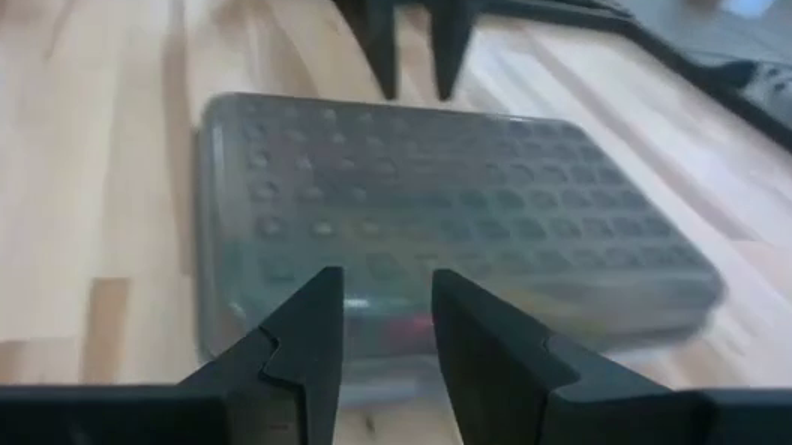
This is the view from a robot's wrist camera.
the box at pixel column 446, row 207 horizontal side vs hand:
right
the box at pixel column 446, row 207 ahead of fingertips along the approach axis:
8.0 centimetres
